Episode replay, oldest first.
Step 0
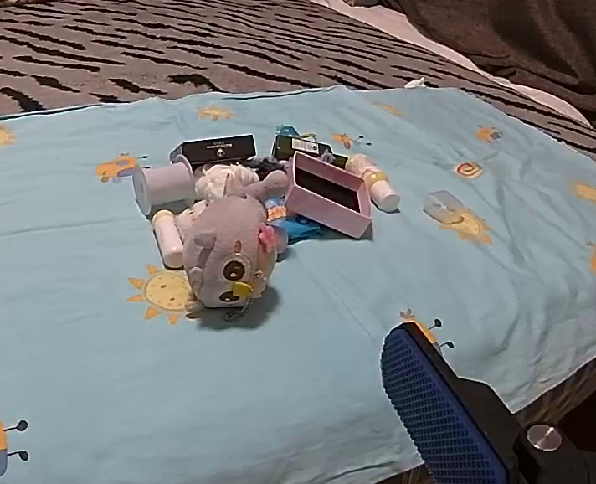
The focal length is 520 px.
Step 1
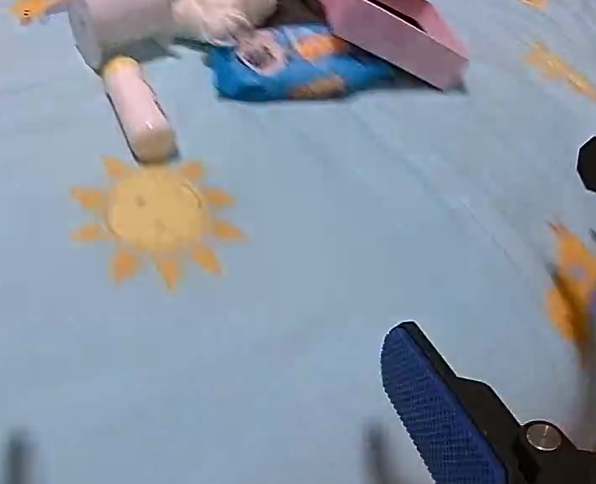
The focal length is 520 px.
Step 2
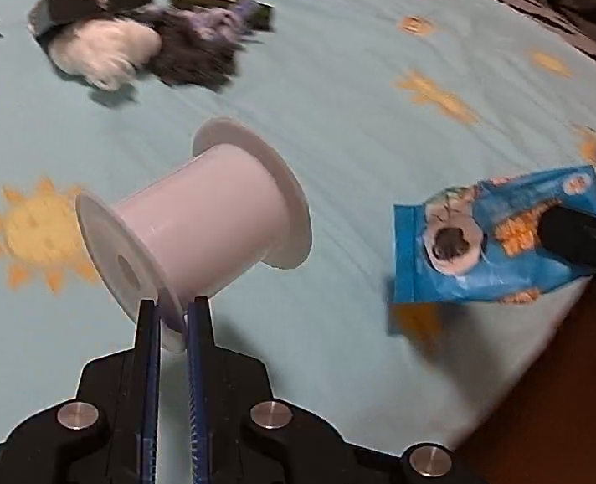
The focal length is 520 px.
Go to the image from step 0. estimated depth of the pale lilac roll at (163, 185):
44.4 cm
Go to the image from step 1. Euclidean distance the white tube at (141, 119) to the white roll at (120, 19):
7.0 cm
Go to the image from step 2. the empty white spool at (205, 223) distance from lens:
12.4 cm
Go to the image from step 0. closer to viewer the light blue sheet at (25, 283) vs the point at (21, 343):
the point at (21, 343)
